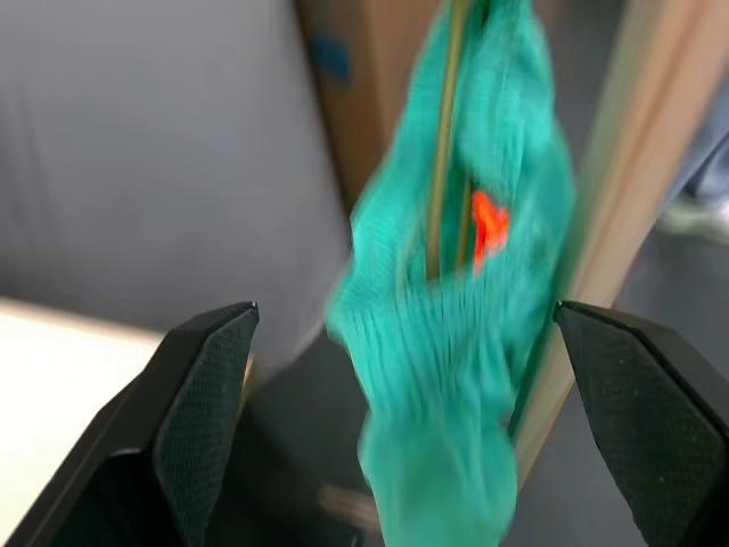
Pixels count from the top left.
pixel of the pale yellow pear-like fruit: not in frame
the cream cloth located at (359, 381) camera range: no cream cloth in view
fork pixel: not in this picture
